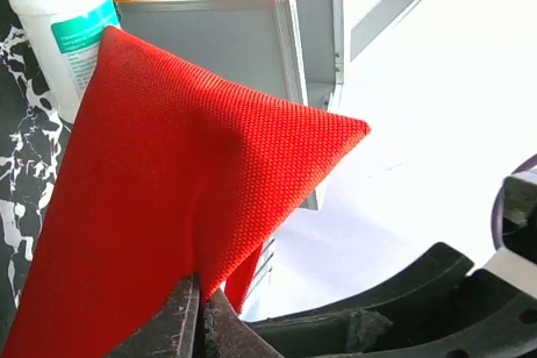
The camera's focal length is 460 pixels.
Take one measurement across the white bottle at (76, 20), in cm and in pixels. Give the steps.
True size ~ 4.2 cm
Opposite edges: (30, 42), (113, 4)
Size in the image = sqrt((113 - 30)**2 + (42 - 4)**2) = 91 px
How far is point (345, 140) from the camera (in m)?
0.131
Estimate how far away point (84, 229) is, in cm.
17.2
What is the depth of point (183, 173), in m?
0.147
